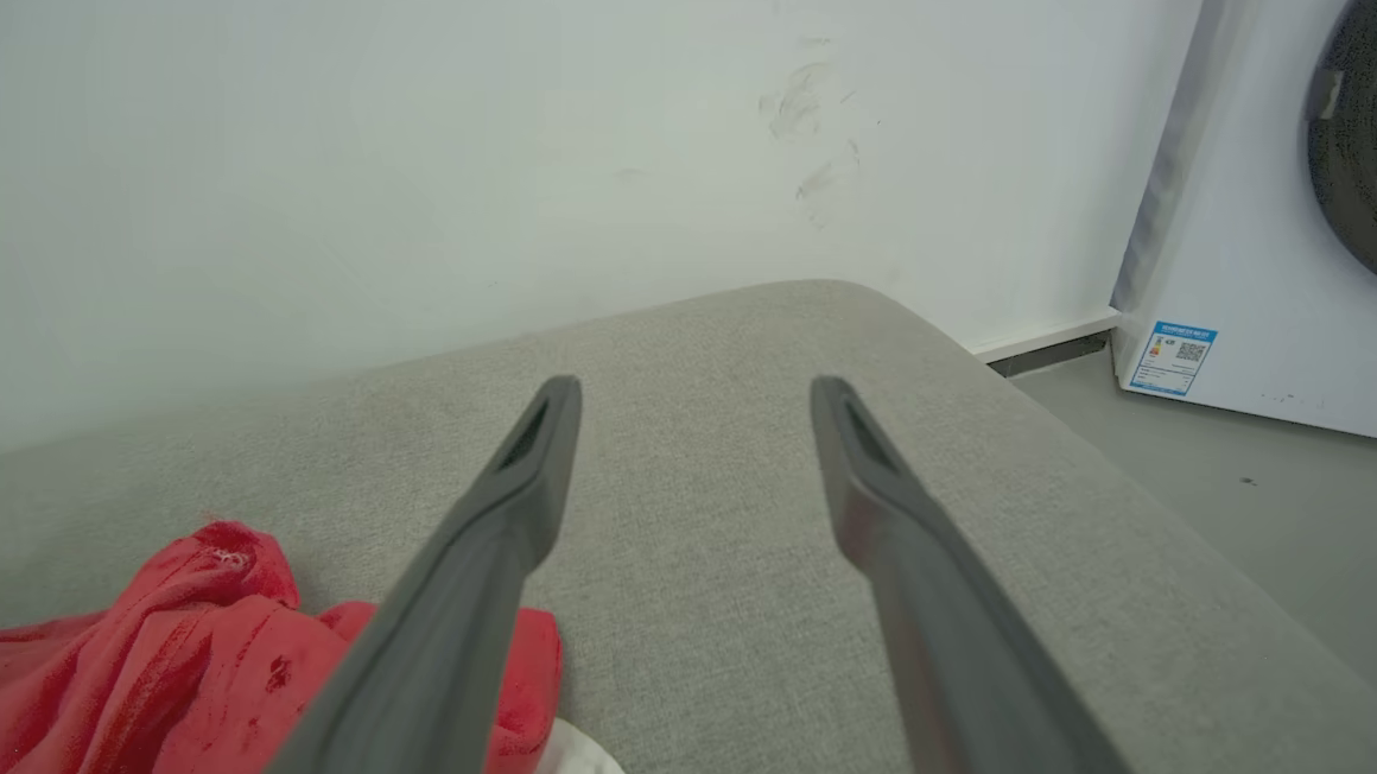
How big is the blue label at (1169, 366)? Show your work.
Actual size ≈ 9.7 cm
Opposite edges: (1159, 392), (1187, 325)
Size in the image = √((1187 − 1159)² + (392 − 325)²) = 73 px
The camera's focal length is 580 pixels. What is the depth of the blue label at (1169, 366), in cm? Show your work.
Distance from the camera = focal length × actual size / size in the image = 580 × 9.7 / 73 = 77.1 cm
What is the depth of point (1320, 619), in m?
0.530
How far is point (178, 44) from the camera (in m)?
0.440
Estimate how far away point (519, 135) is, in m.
0.542
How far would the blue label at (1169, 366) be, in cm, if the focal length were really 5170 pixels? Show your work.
Distance from the camera = focal length × actual size / size in the image = 5170 × 9.7 / 73 = 687.0 cm
